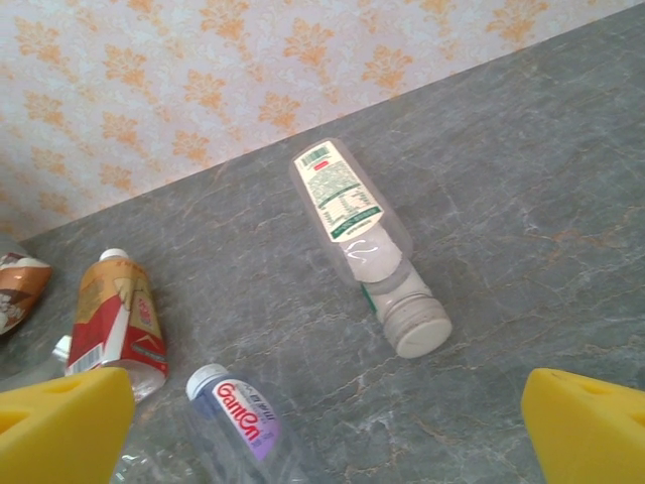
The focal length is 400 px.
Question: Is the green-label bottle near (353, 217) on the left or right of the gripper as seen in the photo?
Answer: I'm going with right.

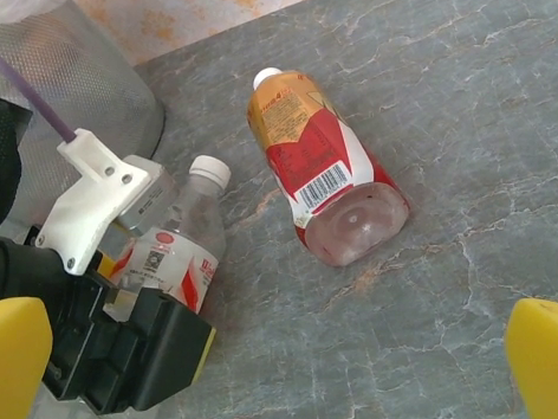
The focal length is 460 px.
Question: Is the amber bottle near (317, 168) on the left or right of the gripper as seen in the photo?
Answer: I'm going with right.

